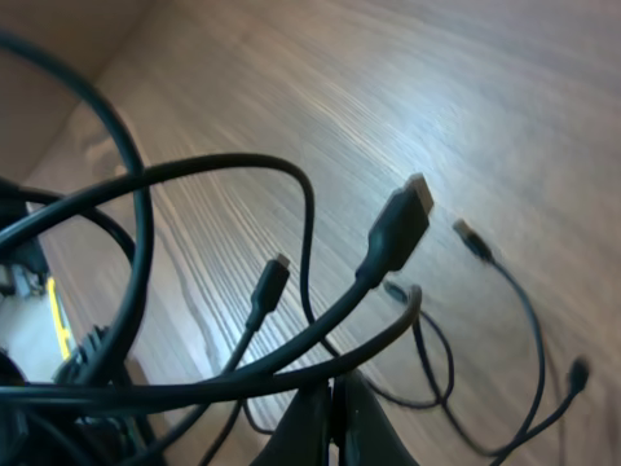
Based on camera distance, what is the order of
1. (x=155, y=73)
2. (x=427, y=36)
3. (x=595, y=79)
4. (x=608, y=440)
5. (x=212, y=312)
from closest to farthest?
(x=608, y=440)
(x=595, y=79)
(x=427, y=36)
(x=212, y=312)
(x=155, y=73)

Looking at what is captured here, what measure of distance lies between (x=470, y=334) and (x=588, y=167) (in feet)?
0.48

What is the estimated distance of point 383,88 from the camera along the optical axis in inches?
15.82

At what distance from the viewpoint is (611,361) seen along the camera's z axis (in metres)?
0.25

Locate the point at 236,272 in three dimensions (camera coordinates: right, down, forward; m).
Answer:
(-0.076, 0.041, 0.438)

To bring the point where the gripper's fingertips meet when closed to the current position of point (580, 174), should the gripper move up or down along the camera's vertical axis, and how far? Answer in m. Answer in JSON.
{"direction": "up", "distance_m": 0.077}

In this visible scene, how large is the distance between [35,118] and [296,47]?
19.21 inches

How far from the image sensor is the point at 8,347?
2143mm

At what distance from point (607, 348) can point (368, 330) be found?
0.17 meters

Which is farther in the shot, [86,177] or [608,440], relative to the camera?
[86,177]

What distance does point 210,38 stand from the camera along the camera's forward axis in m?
0.58

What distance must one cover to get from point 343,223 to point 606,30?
10.15 inches

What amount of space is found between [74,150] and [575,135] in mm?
694

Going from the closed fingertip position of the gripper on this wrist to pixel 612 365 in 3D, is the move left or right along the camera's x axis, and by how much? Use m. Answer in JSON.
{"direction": "right", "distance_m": 0.185}

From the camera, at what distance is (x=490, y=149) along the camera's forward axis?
33.0 cm

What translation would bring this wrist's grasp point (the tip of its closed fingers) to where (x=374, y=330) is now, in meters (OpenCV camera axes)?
(0.047, 0.045, 0.247)

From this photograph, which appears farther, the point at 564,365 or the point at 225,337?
the point at 225,337

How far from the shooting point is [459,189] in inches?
13.18

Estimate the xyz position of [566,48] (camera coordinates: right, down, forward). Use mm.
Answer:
(203, -147, 319)

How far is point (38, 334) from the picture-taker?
203.7cm

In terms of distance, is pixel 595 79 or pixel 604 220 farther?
pixel 595 79

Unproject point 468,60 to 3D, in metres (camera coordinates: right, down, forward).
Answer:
(0.140, -0.153, 0.361)

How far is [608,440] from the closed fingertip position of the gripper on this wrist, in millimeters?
248

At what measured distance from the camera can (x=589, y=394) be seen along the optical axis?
254 mm

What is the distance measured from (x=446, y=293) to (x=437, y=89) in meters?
0.18

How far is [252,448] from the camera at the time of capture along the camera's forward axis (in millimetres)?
373

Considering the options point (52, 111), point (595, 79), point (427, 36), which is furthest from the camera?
point (52, 111)
